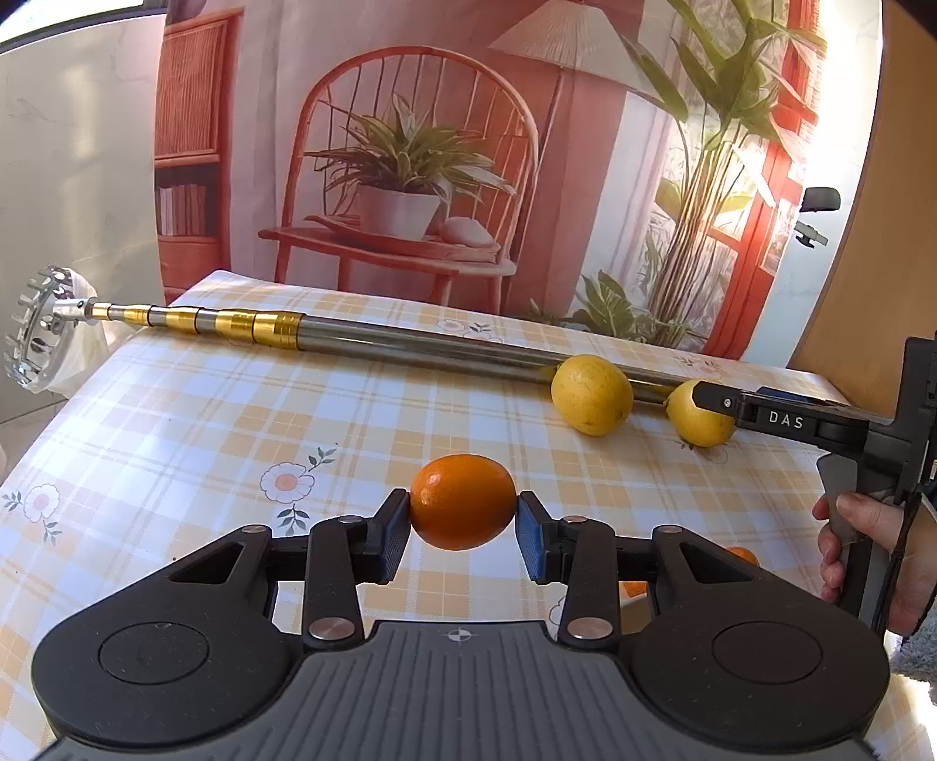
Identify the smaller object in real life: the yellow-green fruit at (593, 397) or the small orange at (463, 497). small orange
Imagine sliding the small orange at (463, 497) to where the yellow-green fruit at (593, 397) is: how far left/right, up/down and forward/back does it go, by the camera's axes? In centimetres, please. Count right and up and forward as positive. 8.9, 2.9, 15.7
